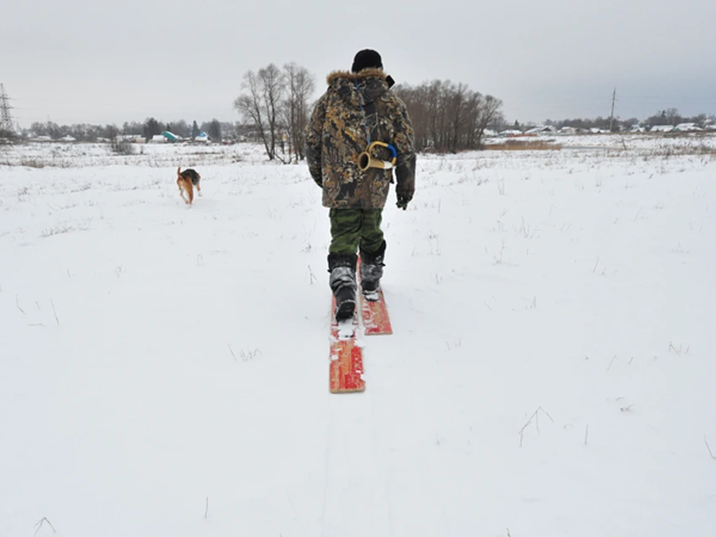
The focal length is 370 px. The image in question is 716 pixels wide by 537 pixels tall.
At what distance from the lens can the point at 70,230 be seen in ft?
21.9

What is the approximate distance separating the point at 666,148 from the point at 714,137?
33139 millimetres

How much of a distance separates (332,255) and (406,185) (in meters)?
0.93

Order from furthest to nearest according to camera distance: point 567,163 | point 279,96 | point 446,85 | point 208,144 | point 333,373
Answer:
point 208,144 → point 446,85 → point 279,96 → point 567,163 → point 333,373

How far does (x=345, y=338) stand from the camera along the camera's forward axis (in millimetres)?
2951

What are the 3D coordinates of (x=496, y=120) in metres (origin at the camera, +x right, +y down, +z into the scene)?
(29.69, -31.84, 80.04)

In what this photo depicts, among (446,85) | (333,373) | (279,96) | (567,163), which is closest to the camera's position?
(333,373)

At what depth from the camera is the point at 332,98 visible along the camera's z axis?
305cm

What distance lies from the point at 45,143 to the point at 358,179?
94618 millimetres

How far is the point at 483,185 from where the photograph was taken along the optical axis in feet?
33.2

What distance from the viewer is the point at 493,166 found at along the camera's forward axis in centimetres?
1688

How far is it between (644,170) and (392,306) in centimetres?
1134

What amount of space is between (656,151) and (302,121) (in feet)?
81.2

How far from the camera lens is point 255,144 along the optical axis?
216 ft

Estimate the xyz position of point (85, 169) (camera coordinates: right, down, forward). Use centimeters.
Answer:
(-1686, -614, 2195)

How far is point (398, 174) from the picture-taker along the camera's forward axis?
3313mm

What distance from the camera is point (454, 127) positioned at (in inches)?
1906

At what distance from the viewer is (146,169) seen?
2098 cm

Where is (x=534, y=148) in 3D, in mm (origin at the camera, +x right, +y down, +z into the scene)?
(19369, -13165, 41176)

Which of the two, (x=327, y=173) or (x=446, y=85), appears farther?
(x=446, y=85)

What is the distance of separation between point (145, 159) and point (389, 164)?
132 feet

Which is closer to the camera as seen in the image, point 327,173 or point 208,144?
point 327,173
